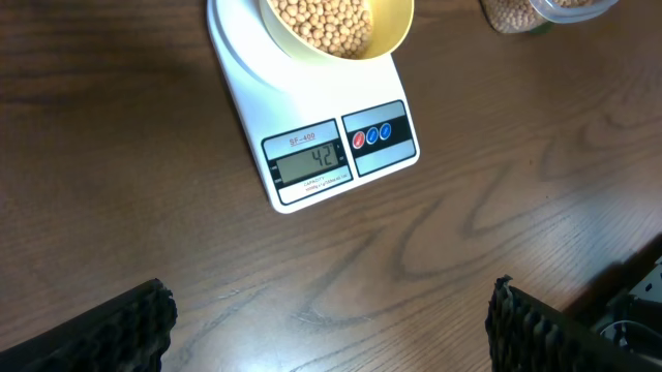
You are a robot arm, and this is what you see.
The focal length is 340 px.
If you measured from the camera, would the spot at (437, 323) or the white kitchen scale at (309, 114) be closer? white kitchen scale at (309, 114)
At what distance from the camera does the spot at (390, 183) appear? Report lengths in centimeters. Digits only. 32.5
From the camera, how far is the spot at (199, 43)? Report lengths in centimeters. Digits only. 27.1
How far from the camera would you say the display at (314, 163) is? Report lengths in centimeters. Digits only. 27.8
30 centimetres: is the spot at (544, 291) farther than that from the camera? yep
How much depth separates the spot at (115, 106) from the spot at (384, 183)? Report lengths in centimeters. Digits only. 8.0
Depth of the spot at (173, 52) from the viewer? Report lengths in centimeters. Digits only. 26.2
